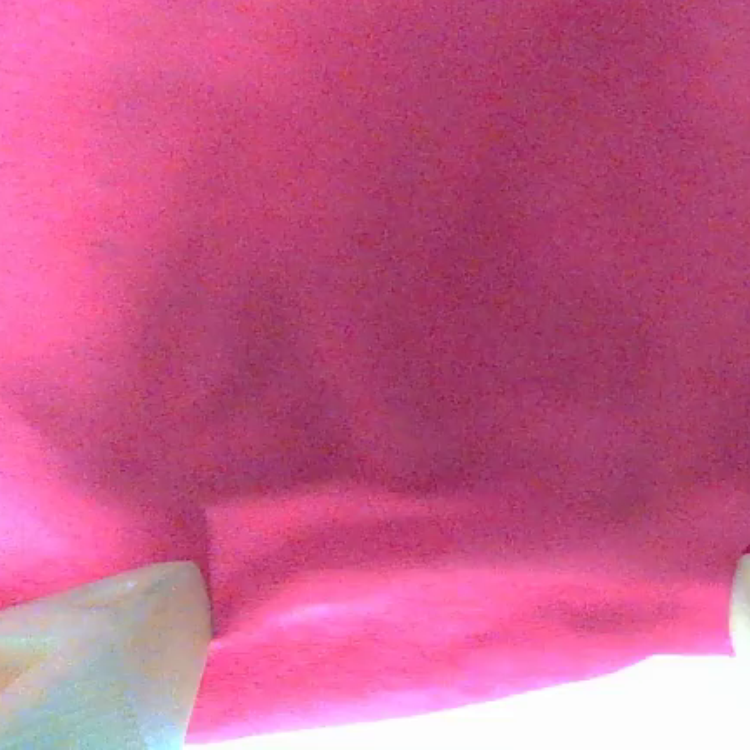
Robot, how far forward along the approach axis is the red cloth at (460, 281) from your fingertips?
10 millimetres

